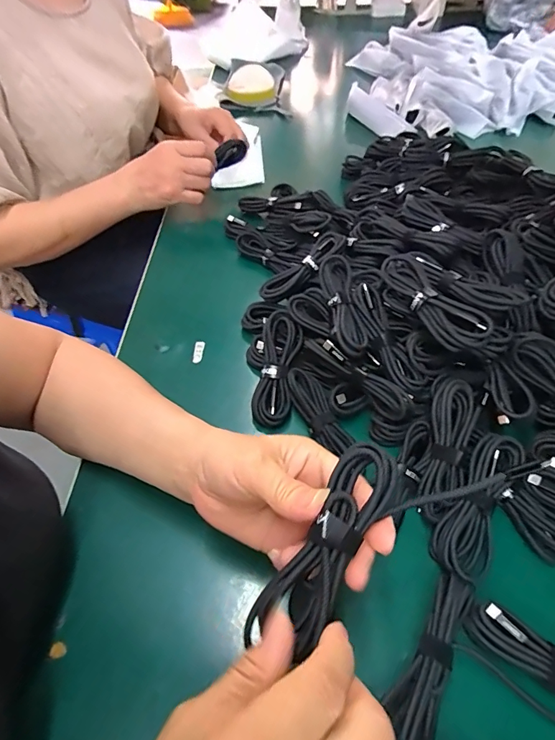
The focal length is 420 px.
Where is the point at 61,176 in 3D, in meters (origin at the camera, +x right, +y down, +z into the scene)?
(-0.295, -0.264, 0.575)

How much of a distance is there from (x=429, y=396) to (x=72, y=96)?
55.3cm

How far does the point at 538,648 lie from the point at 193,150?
58.9 cm

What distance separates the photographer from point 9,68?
1.576ft

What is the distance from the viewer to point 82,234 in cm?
56.5

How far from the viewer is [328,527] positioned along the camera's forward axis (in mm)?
208

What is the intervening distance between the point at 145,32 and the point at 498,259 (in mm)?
725

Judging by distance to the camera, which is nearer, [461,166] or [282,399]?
[282,399]

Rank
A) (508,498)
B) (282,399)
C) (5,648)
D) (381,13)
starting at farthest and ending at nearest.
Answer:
(381,13) > (282,399) > (508,498) > (5,648)

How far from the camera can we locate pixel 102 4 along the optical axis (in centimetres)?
59.6

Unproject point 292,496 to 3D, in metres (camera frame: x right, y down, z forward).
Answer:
(0.008, 0.067, 0.221)

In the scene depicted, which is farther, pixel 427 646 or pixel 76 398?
pixel 76 398

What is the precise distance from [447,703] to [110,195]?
0.606 m

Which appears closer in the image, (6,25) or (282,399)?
(282,399)

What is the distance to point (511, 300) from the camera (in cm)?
36.6

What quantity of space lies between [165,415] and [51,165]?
0.450m

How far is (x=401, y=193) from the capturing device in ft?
1.801

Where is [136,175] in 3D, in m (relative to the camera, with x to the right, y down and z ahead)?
(-0.181, -0.250, 0.539)

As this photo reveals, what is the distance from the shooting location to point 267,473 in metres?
0.234

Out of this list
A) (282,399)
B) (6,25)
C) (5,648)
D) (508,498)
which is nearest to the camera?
(5,648)

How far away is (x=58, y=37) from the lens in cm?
52.3

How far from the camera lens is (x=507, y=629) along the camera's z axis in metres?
0.270

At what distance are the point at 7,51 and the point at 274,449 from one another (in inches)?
21.81
